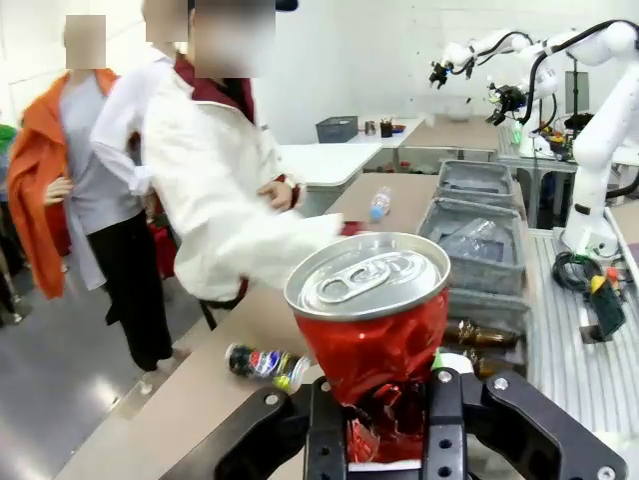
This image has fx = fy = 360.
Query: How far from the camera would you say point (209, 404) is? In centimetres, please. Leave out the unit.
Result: 51.5
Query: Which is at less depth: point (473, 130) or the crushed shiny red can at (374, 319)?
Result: crushed shiny red can at (374, 319)
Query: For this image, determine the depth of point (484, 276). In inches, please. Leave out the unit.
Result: 23.3
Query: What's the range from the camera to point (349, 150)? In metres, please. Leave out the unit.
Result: 1.756
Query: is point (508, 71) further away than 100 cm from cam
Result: Yes.
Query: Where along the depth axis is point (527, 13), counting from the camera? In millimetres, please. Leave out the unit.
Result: 2491
